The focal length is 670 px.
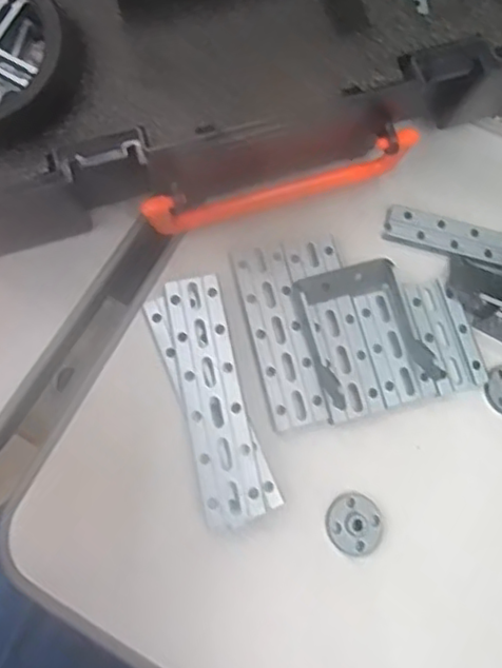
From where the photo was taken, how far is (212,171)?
28.0cm

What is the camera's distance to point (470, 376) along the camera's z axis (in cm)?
30.2

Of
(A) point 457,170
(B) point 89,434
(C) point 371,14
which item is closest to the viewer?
(C) point 371,14

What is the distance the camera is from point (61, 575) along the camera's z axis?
0.934ft

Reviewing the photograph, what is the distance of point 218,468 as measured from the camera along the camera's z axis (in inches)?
10.89

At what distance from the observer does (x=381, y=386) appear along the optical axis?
0.970 feet

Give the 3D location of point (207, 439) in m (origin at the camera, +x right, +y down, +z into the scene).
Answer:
(-0.017, 0.039, 0.278)

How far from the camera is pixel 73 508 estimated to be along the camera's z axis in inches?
11.21

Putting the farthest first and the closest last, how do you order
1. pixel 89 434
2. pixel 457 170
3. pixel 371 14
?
pixel 457 170, pixel 89 434, pixel 371 14

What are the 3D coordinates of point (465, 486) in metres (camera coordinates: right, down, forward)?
(0.088, 0.059, 0.298)

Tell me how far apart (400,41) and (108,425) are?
0.196 m

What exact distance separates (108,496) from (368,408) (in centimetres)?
11.2

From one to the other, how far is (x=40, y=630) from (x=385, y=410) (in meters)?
0.252

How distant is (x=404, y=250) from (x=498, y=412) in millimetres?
80

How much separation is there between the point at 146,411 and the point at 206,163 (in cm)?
10.6

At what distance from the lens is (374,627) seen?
29.2 centimetres

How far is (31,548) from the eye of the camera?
28.2 centimetres

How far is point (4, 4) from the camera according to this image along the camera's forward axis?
225mm

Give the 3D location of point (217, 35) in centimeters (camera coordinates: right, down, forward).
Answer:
(-1.4, -13.1, 27.3)

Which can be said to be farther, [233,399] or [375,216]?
[375,216]

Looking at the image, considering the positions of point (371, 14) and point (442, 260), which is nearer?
point (371, 14)

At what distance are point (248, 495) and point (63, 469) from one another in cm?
7.5

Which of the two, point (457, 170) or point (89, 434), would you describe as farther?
point (457, 170)
